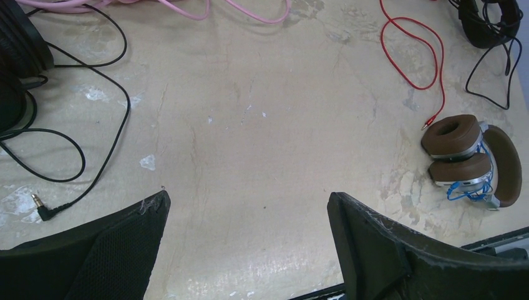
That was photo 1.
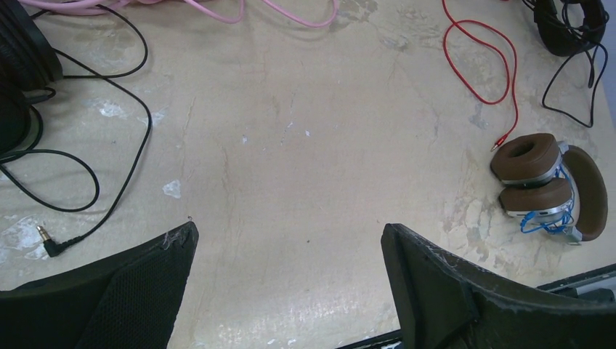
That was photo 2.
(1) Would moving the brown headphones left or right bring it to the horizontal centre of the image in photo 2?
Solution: Left
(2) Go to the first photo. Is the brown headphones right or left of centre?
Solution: Right
